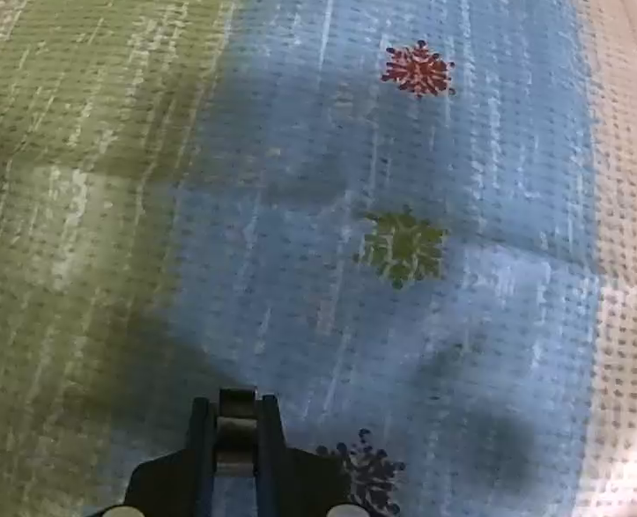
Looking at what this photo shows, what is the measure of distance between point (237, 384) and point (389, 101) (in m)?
0.09

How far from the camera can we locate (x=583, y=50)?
16.6 cm

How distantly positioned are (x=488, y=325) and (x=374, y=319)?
2.9cm

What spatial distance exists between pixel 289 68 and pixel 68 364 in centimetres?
10.2

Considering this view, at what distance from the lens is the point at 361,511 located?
3.12 inches

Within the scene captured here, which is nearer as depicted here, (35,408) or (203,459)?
(203,459)

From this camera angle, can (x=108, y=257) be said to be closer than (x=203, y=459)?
No

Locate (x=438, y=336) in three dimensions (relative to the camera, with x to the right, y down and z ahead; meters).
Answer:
(0.029, 0.019, 0.128)

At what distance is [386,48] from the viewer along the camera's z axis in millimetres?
157

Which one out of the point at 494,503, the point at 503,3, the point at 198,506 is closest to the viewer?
the point at 198,506

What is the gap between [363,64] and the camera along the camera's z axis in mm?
154

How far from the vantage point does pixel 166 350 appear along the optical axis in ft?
0.40

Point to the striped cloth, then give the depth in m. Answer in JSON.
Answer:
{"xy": [327, 70], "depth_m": 0.153}

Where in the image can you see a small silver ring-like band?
[236,413]

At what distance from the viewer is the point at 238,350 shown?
0.12m

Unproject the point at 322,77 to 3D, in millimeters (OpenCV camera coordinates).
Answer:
(2, -53, 152)

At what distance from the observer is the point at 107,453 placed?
113mm

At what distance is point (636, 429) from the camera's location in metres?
0.12

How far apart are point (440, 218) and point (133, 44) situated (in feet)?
0.35
